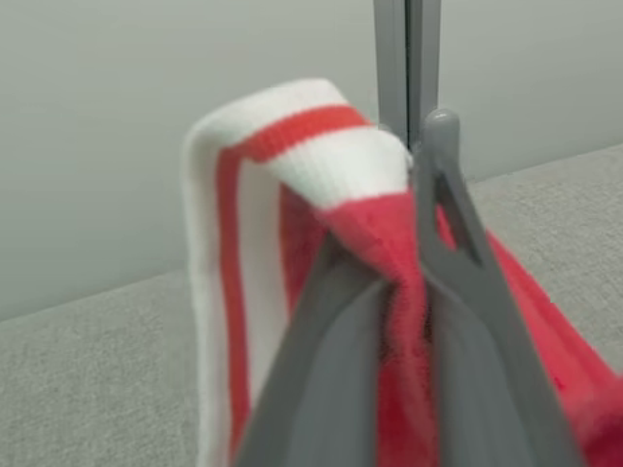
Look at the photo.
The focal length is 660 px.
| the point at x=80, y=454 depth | 25.5 cm |
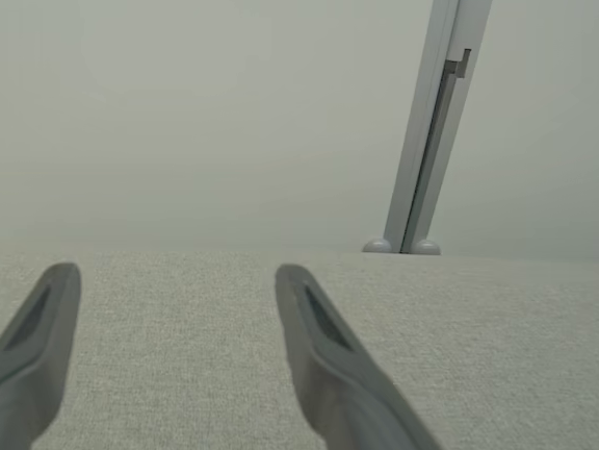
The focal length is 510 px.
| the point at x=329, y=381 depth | 7.6 cm |
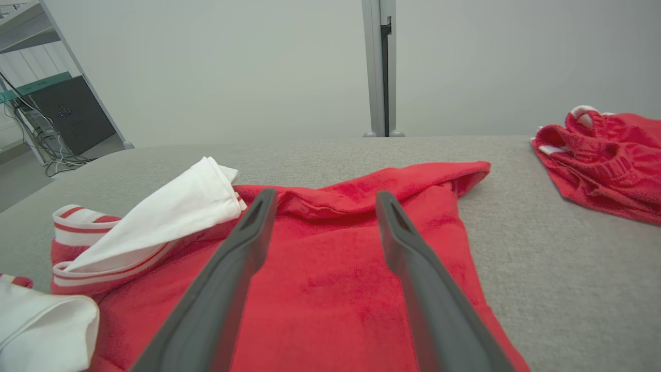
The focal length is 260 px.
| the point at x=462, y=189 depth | 21.9 cm |
